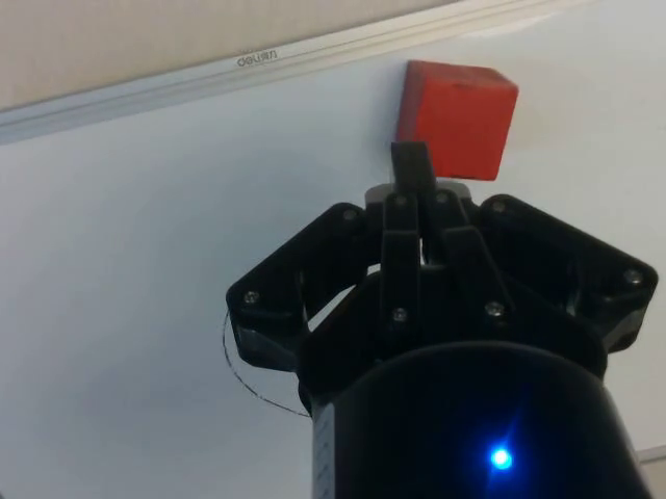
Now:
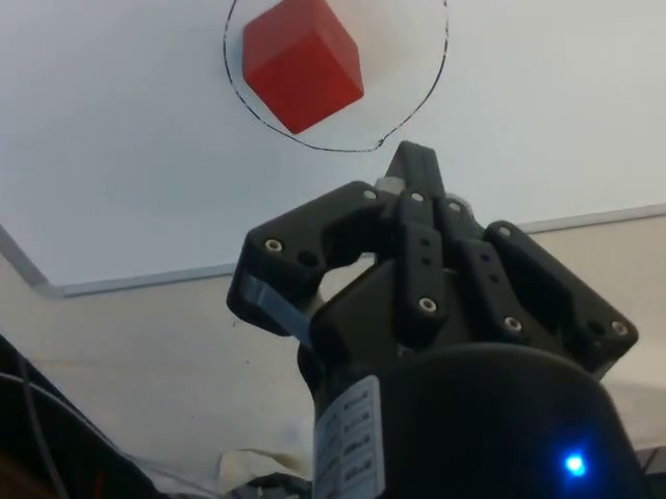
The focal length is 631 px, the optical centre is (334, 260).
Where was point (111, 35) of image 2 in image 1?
[127, 336]
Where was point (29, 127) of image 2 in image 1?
[48, 416]
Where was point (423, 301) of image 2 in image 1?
moved
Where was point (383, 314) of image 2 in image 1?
moved
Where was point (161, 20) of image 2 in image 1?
[170, 321]
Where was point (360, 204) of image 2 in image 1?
moved
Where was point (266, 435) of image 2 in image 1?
out of view
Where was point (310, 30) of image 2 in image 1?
hidden
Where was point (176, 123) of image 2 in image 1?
[181, 403]
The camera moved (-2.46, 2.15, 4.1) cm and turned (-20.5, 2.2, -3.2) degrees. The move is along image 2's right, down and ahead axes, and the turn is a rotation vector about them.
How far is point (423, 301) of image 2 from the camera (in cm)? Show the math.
Same point in image 1: it moved, so can't triangulate
Depth ~ 14.1 cm
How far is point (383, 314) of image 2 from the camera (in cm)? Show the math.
Same point in image 1: it moved, so can't triangulate
Depth ~ 14.3 cm
